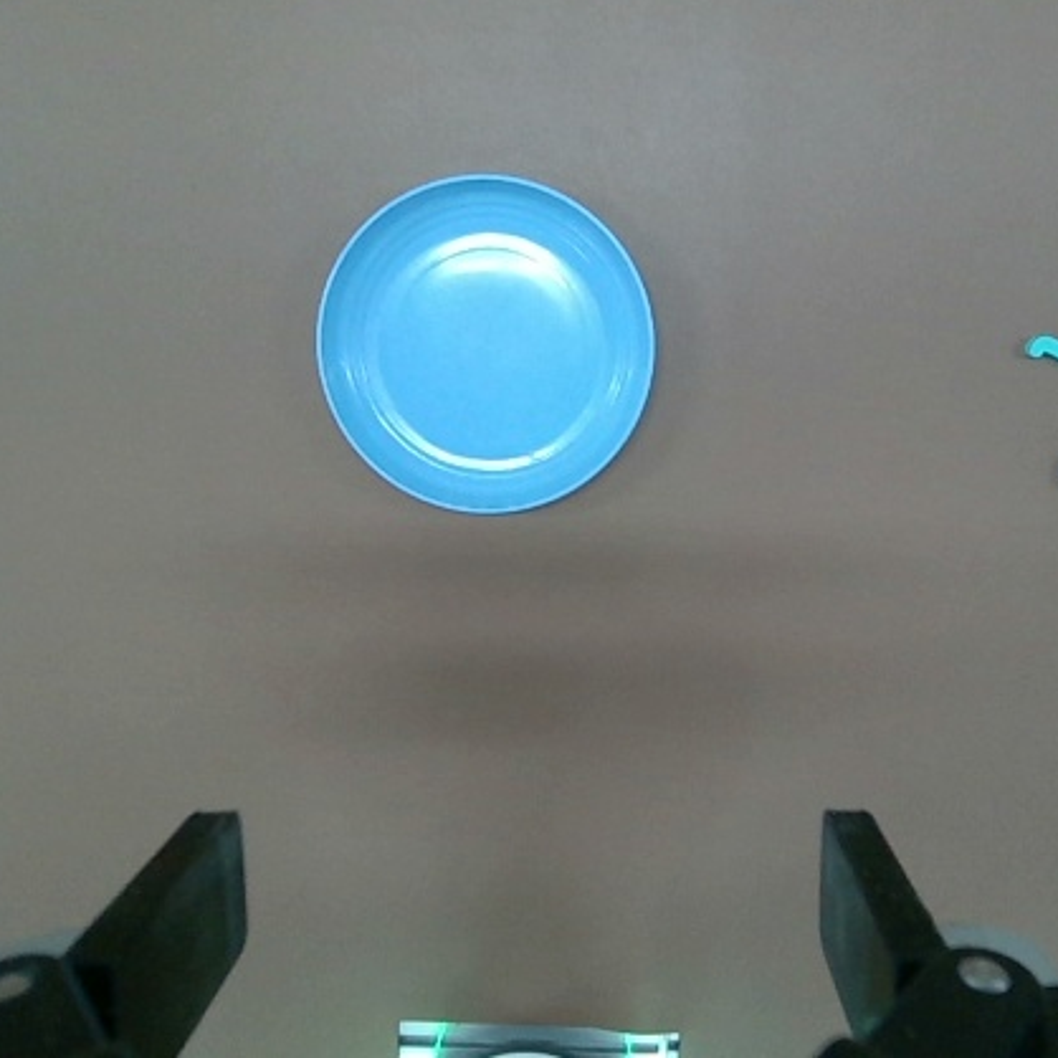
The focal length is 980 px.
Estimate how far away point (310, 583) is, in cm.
62.3
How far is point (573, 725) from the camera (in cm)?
63.8
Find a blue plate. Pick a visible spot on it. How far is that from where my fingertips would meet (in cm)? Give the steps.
Where the fingertips would meet: at (535, 832), depth ≈ 16.4 cm
Blue plate: at (484, 342), depth ≈ 59.1 cm
Forward = object depth − fingertip depth = 59.1 − 16.4 = 42.7 cm
Right of the fingertips ≈ -5.7 cm
Down from the fingertips ≈ -13.4 cm
Straight-line distance = √(forward² + right² + down²) = √(42.7² + (-5.7)² + (-13.4)²) = 45.1 cm
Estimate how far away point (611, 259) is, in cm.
57.6
